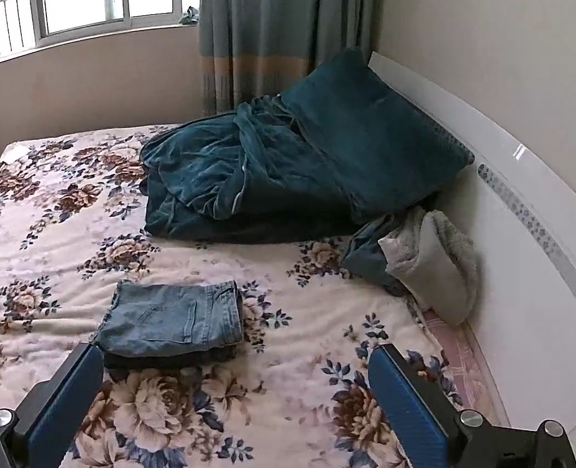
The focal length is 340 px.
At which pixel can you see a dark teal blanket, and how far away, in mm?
(291, 170), 956 mm

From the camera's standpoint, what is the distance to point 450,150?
0.866 meters

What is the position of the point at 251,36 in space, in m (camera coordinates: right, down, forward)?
(-0.136, -0.934, 1.381)

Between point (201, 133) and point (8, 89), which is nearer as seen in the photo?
point (201, 133)

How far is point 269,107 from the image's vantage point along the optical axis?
1.190 m

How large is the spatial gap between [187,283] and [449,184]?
834 mm

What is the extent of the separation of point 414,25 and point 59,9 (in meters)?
1.781

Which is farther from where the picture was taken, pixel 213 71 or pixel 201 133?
pixel 213 71

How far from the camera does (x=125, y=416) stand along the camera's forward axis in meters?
0.514

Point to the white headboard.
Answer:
(564, 291)

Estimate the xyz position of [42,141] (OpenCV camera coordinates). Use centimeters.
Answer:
(-119.1, -49.0, 129.1)

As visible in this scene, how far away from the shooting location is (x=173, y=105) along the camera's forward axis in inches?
62.27

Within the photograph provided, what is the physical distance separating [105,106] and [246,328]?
4.769 ft

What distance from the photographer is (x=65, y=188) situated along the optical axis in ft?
3.396

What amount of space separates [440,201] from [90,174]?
4.139ft

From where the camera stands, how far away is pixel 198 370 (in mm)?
624

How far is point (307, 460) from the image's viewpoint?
0.514 meters

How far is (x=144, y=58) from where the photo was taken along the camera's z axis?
1386 mm

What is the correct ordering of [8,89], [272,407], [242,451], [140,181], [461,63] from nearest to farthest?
[242,451], [272,407], [461,63], [140,181], [8,89]
